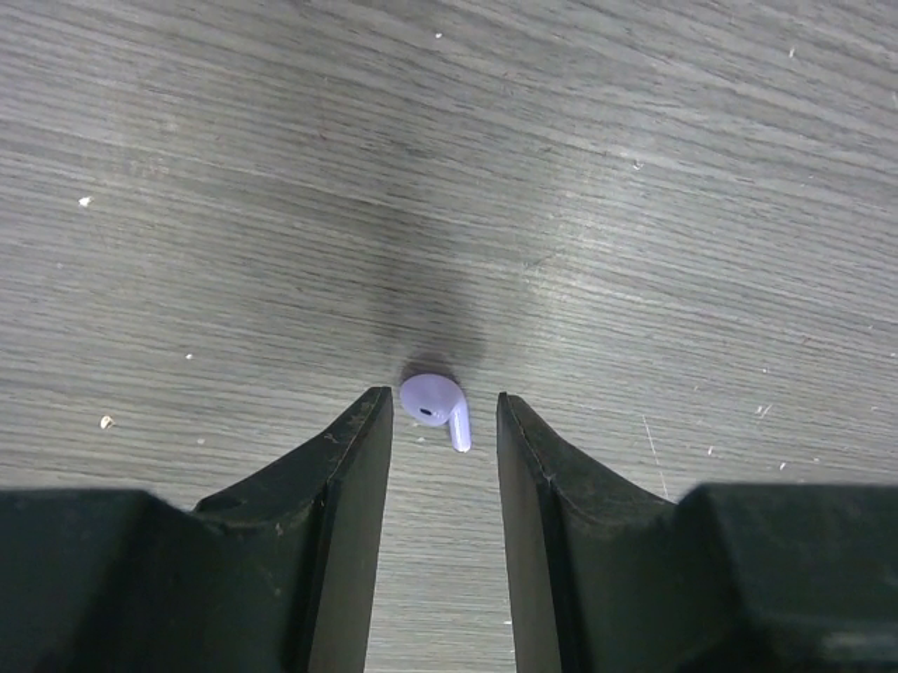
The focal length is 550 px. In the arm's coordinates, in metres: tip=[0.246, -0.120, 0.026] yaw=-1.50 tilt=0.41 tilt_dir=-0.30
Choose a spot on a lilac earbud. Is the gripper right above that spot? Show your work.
Lilac earbud: pixel (431, 398)
Going straight down, the gripper lands at: (436, 383)
Error right in the picture ≈ -0.001 m
Error up in the picture ≈ -0.005 m
Picture right, in the arm's axes = (cos(yaw), sin(yaw)) = (cos(-1.50), sin(-1.50)) = (0.071, -0.997)
Picture up, in the arm's axes = (-sin(yaw), cos(yaw)) = (0.997, 0.071)
Move = error right × picture right + error up × picture up = -0.001 × (0.071, -0.997) + (-0.005) × (0.997, 0.071) = (-0.005, 0.001) m
Target = tip + move = (0.246, -0.120) + (-0.005, 0.001) = (0.241, -0.119) m
Distance to move = √((-0.005)² + 0.001²) = 0.005 m
Lined up (within 0.02 m)? 0.005 < 0.02, so yes
